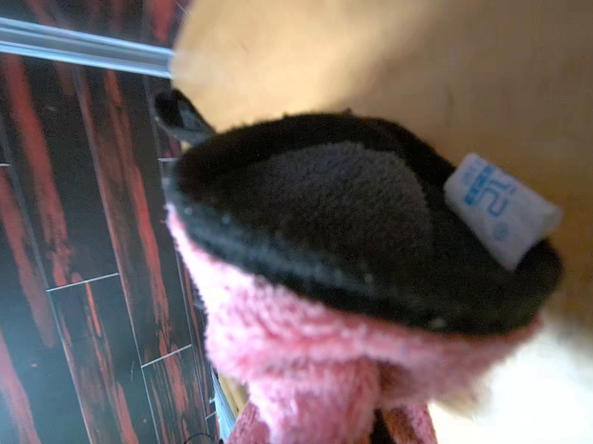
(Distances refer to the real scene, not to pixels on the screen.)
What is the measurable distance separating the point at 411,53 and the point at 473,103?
0.03 metres

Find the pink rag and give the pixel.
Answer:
[309,345]

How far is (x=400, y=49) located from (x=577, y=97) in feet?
0.21

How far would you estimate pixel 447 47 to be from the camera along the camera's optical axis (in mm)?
87

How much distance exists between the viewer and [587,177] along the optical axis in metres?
0.06

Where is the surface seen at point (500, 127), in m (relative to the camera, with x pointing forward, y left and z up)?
(0.077, -0.068, 0.030)

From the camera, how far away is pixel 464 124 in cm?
8.6

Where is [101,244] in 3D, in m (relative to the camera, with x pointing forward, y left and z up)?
(0.582, 0.415, -0.045)

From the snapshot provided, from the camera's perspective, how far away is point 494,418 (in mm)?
92

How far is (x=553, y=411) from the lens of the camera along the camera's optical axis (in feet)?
0.25

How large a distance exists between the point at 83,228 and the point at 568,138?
71.8 cm

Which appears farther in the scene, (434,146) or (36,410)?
(36,410)

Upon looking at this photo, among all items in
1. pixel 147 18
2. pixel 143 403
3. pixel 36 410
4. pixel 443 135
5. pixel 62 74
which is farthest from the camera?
pixel 143 403

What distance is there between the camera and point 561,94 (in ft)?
0.21

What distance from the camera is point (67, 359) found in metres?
0.58

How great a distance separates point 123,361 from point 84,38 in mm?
638

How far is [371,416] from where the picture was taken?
6.3 cm

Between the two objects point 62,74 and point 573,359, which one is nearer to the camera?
point 573,359
